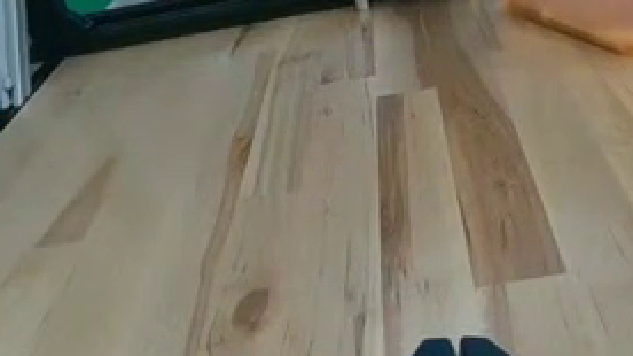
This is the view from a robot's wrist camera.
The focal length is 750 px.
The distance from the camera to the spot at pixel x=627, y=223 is 35.2 cm.
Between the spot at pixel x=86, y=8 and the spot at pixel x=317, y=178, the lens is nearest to the spot at pixel x=317, y=178.
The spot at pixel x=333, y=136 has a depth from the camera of 50.5 cm.
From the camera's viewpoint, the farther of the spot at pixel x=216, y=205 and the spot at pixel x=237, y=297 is the spot at pixel x=216, y=205.
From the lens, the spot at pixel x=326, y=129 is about 51.8 cm away.
